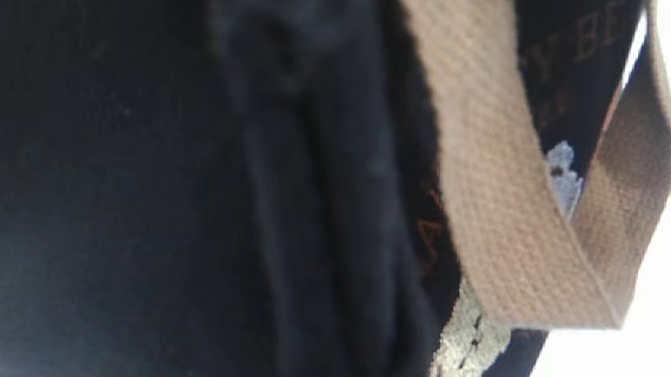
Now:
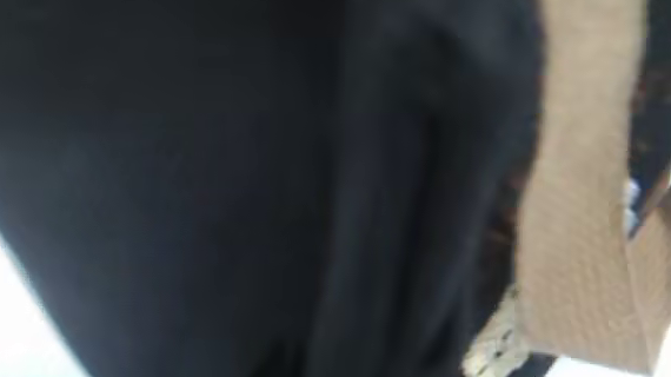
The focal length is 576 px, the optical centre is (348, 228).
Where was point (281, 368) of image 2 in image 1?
on the gripper
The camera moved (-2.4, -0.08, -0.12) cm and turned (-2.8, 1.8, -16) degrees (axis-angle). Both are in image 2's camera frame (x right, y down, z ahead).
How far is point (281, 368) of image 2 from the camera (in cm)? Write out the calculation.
Same point in image 1: it moves with the camera, so can't triangulate
Depth ≈ 11.1 cm
